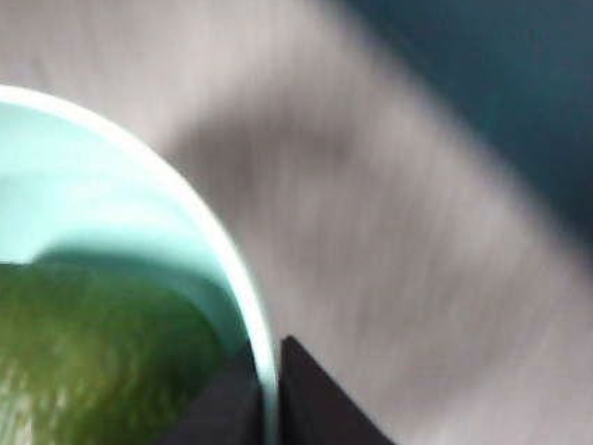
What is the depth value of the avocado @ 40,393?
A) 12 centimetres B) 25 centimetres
A

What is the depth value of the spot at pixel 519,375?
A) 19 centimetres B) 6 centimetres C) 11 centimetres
A

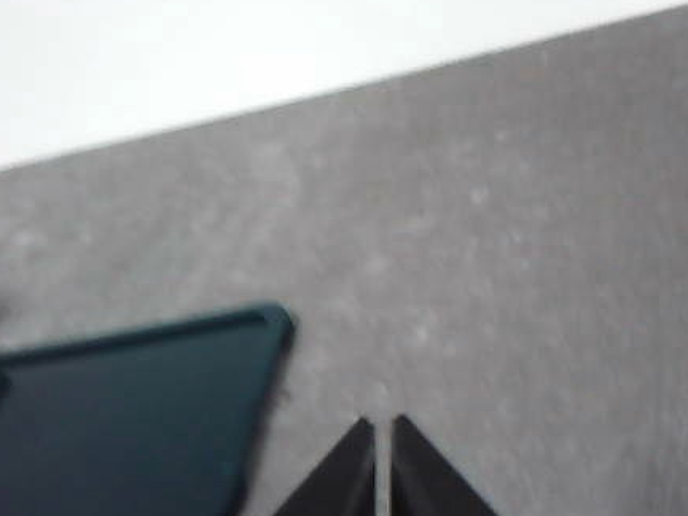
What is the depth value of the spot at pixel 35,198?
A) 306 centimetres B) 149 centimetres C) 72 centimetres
C

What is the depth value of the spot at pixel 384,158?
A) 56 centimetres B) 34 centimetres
A

